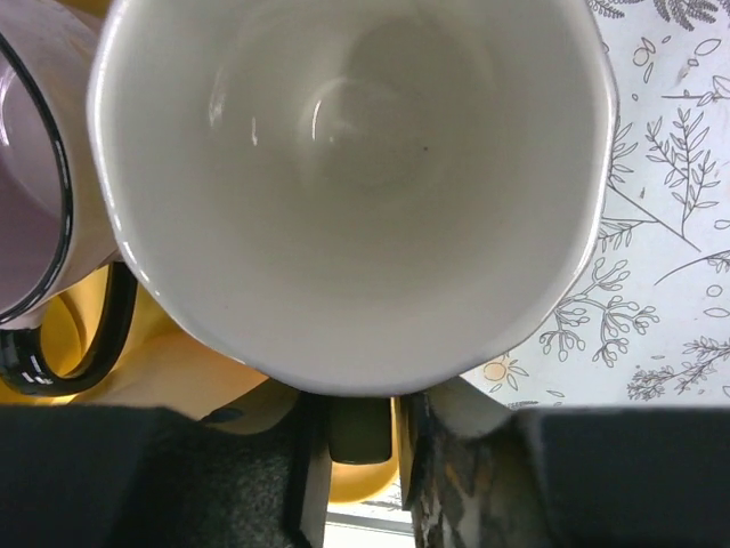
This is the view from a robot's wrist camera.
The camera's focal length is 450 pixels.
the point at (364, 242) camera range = 11.4 cm
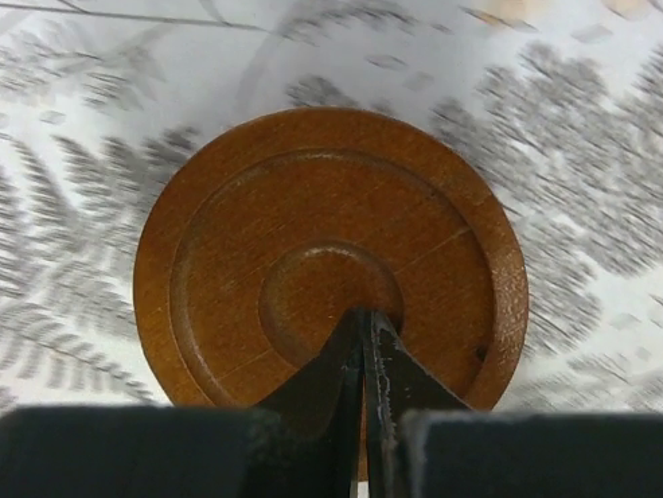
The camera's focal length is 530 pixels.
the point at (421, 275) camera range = 13.8 cm
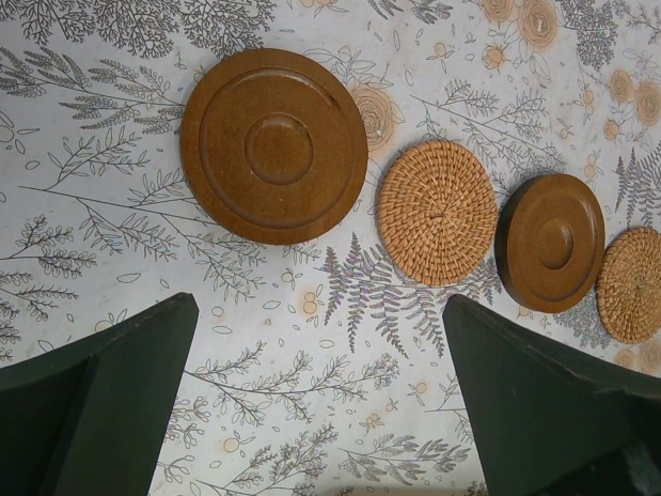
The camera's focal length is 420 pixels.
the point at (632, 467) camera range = 6.2 cm
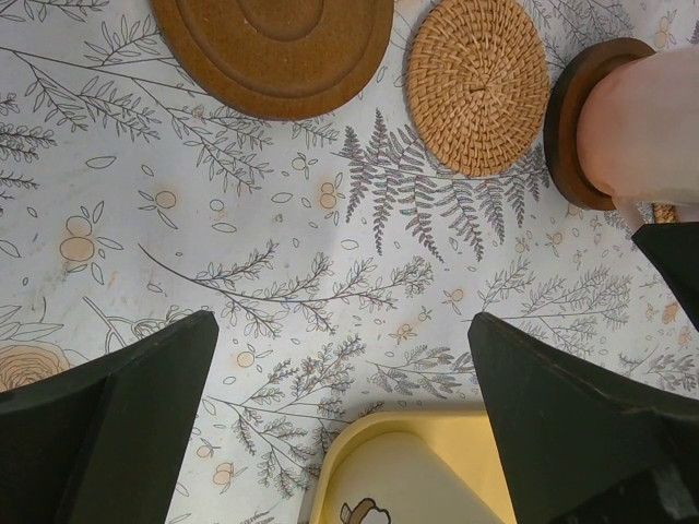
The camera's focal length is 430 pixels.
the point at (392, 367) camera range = 26.0 cm
